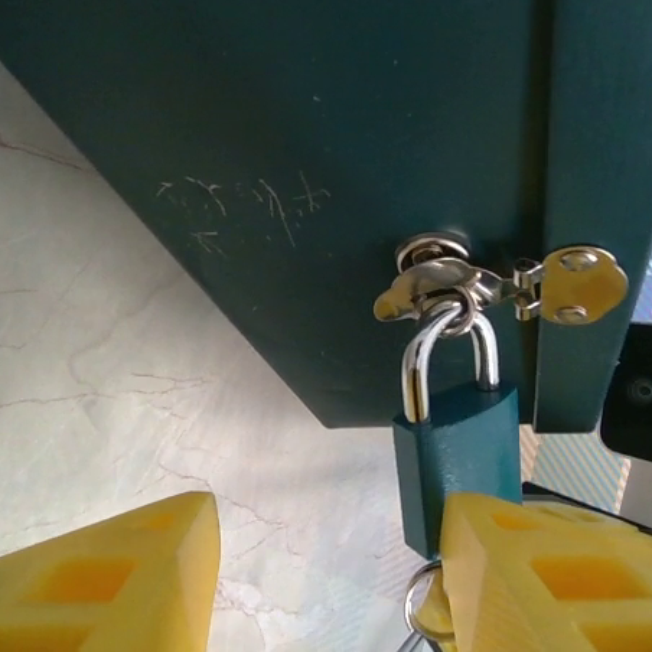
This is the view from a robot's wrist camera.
remaining gripper advance to the padlock @ 457,457 - 0.7 cm
left or right from the gripper to the padlock @ 457,457 - right
the padlock @ 457,457 up/down from approach axis (gripper frame) - up: 0.8 cm
